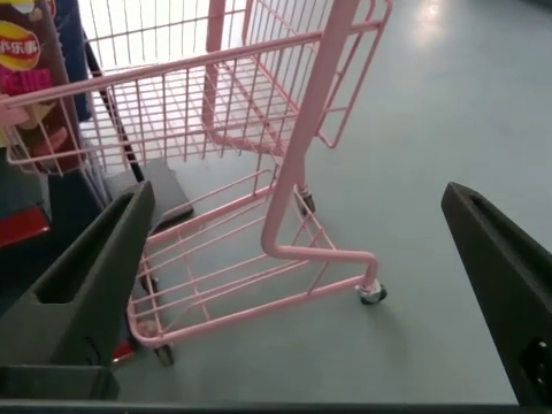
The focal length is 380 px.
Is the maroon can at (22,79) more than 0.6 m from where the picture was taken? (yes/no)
no
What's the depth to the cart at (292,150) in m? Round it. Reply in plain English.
That's 0.52 m.
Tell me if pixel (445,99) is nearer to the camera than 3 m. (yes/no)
yes
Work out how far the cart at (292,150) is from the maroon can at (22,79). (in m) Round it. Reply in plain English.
About 0.32 m, straight-line.
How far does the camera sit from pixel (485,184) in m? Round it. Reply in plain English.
Roughly 1.32 m from the viewpoint.
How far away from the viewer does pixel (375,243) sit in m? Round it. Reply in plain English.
Roughly 1.15 m from the viewpoint.
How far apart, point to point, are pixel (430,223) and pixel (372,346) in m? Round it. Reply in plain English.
That's roughly 0.46 m.
